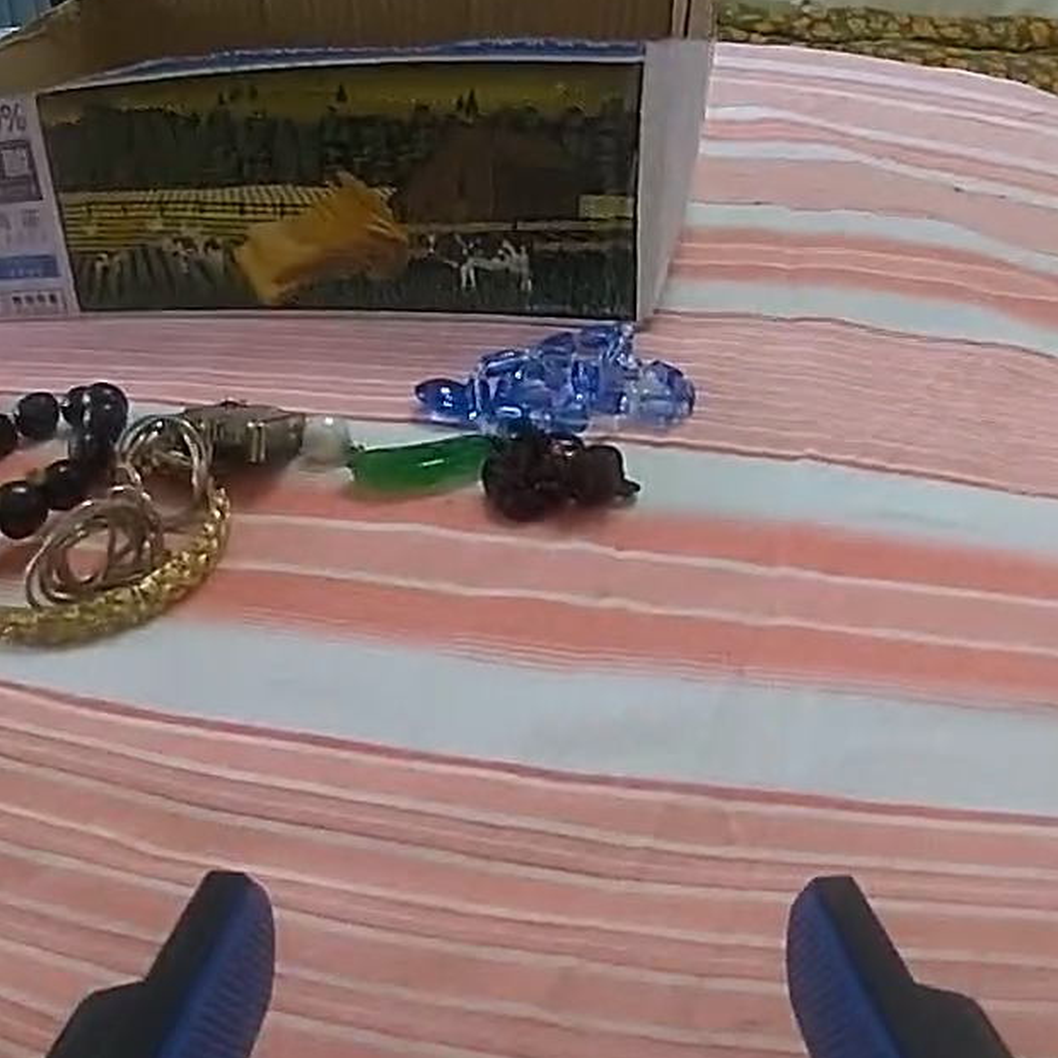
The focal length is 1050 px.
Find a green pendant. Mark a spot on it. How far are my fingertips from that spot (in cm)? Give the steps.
Where the fingertips would meet: pixel (535, 898), depth: about 12.9 cm
Green pendant: pixel (425, 466), depth: about 23.5 cm
Forward = object depth - fingertip depth = 23.5 - 12.9 = 10.6 cm
Right of the fingertips: about -2.4 cm
Down from the fingertips: about -6.9 cm
Straight-line distance = sqrt(forward^2 + right^2 + down^2) = sqrt(10.6^2 + (-2.4)^2 + (-6.9)^2) = 12.9 cm
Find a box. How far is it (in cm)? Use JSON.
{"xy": [473, 135], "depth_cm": 26.9}
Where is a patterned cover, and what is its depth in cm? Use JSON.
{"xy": [1052, 581], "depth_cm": 21.0}
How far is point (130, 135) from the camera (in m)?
0.278
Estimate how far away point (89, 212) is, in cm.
29.5
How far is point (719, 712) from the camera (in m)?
0.180
